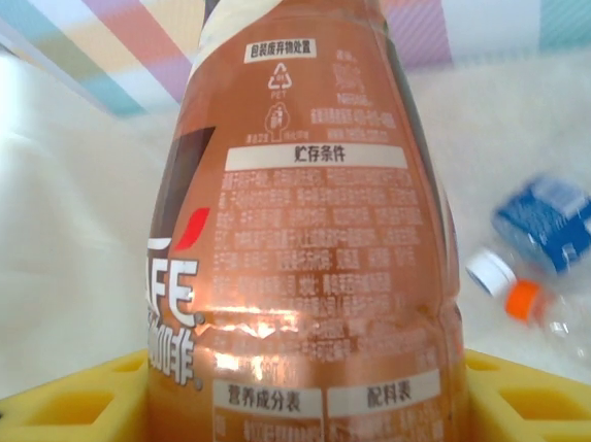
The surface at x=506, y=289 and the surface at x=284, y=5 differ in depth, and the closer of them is the surface at x=284, y=5.
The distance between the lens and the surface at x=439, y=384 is 61 mm.
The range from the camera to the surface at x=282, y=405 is 54 mm.
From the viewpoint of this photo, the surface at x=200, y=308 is 60 mm away.
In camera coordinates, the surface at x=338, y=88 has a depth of 67 mm.
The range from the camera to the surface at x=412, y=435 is 57 mm.
